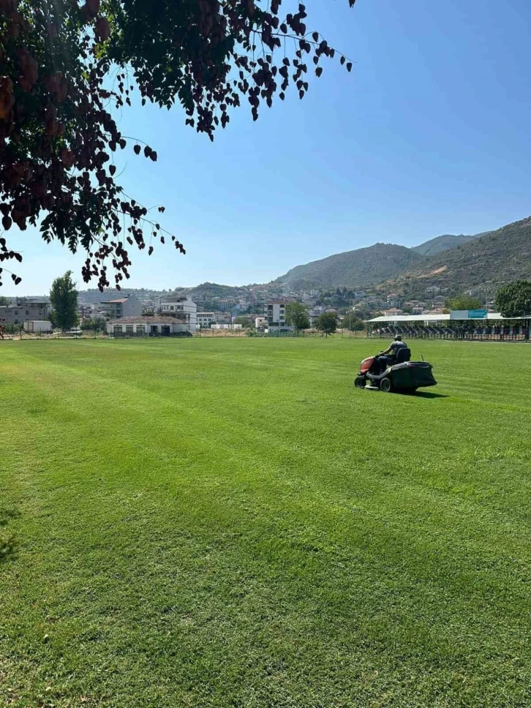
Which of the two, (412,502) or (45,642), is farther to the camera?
(412,502)

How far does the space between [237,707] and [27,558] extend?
2308 millimetres

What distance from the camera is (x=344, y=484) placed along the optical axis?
17.7 ft

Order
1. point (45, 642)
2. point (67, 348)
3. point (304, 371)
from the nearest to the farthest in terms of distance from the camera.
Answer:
point (45, 642) < point (304, 371) < point (67, 348)

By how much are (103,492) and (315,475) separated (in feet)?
8.29

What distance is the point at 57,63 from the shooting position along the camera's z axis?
271 centimetres

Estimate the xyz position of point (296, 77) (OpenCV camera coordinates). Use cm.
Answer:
(22, -195, 322)

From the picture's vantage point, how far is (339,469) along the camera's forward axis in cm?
595

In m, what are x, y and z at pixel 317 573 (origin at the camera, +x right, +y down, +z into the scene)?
(0.40, 1.68, 3.49)

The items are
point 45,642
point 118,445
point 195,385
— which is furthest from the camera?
point 195,385

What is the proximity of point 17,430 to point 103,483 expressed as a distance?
12.1 feet

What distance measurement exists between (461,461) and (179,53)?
5781 mm

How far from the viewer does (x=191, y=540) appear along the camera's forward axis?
4031mm

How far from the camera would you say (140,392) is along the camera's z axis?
1234 cm

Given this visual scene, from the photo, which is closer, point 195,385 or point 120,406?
point 120,406

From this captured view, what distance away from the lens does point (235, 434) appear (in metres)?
7.80

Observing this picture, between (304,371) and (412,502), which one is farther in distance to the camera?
(304,371)

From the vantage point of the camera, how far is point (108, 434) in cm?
780

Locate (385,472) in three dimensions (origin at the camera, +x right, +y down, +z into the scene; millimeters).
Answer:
(1530, 1511, 5816)

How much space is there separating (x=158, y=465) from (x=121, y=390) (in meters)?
7.17

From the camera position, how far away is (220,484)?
17.7 ft

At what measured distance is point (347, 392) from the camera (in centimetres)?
1227

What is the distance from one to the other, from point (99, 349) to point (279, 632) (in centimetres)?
3451
